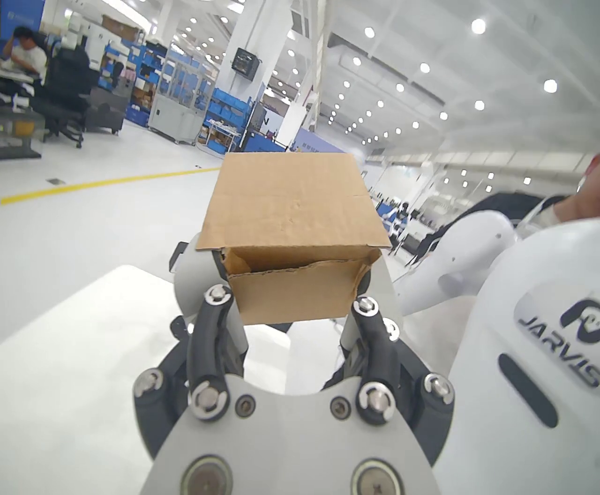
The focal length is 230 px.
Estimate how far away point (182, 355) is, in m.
0.081
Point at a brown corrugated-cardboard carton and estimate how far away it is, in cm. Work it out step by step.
Position in the image: (290, 210)
Edge pixels: (197, 240), (387, 235)
Apparent size = √((387 - 197)² + (240 - 235)²) = 190 px
True size ≈ 8.5 cm
Depth = focal length · true size / apparent size = 230 · 8.5 / 190 = 10.3 cm
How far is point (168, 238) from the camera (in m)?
2.077
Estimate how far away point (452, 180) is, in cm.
763.0
